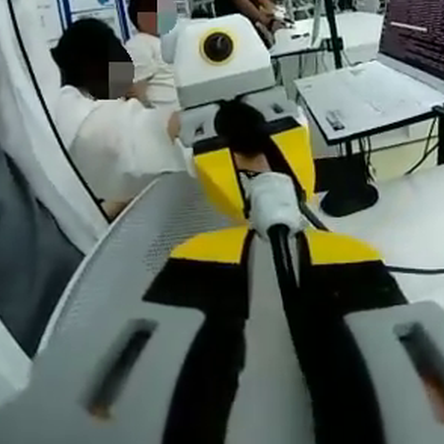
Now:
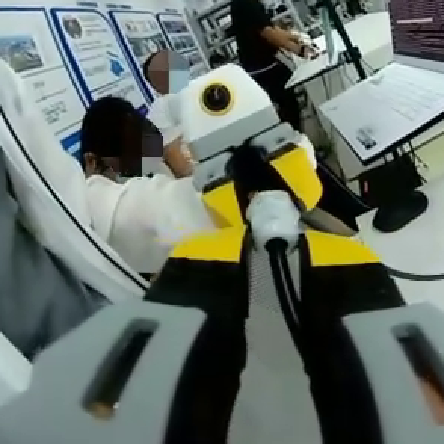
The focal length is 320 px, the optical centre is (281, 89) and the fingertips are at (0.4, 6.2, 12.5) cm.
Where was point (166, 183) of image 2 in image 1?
[140, 111]
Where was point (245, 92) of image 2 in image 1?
[247, 48]
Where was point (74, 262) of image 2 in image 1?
[32, 172]
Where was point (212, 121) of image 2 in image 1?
[208, 69]
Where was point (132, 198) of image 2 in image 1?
[102, 116]
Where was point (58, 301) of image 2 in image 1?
[7, 205]
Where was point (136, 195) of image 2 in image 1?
[107, 115]
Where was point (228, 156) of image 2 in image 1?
[216, 109]
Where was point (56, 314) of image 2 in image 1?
[3, 219]
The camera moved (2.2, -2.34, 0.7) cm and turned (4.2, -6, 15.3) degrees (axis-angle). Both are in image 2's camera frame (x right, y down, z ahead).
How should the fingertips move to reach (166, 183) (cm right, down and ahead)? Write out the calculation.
Same point in image 1: (140, 111)
Lens distortion: large, but it mostly cancels out here
With the camera's turn undone = (140, 111) rotated by (-4.2, 6, -15.3) degrees = (190, 164)
Shift in x = 190 - 166 = 24 px
Pixels from centre = 190 - 281 = -91 px
Depth = (focal length * move right - pixels from centre * move ahead) / shift = (320 * 2.2 - (-91) * 0.7) / 24 = (704 - (-63.7)) / 24 = 767.7 / 24 = 32.0 cm
Right of the camera: about -12.5 cm
Down from the camera: about 10.2 cm
Offset = (right, down, depth) - fingertips = (-12.5, 10.2, 32.0) - (0.4, 6.2, 12.5) = (-12.9, 4.0, 19.5) cm
If I closed now, would that point be between the fingertips? no
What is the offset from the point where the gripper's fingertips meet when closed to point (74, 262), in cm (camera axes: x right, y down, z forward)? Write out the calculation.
Same point in image 1: (32, 172)
Lens distortion: too large to triangulate
Depth by eye: about 22.3 cm
Right of the camera: about -19.7 cm
Down from the camera: about 16.4 cm
Offset = (right, down, depth) - fingertips = (-19.7, 16.4, 22.3) - (0.4, 6.2, 12.5) = (-20.1, 10.2, 9.8) cm
If I closed now, would that point be between the fingertips? no
